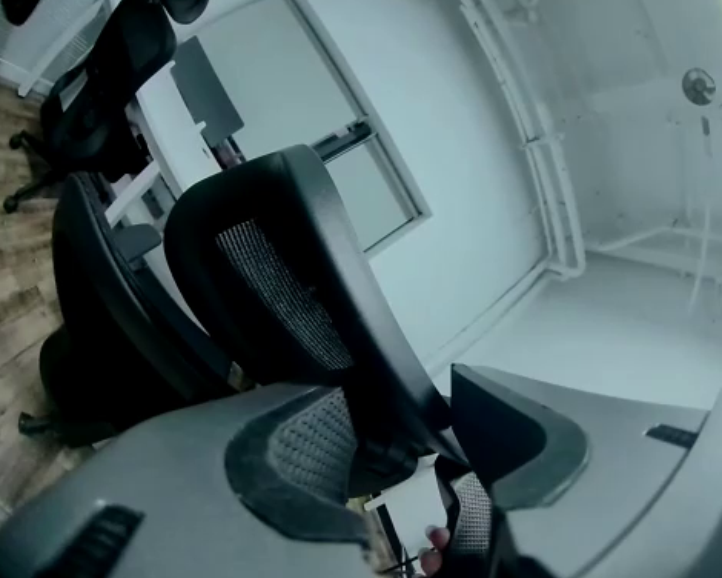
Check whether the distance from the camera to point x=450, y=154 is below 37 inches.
no
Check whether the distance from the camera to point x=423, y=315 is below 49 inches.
no
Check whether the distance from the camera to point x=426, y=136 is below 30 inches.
no
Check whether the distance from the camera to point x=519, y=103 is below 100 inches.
yes
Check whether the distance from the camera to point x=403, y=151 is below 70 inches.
yes
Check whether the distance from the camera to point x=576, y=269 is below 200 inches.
yes
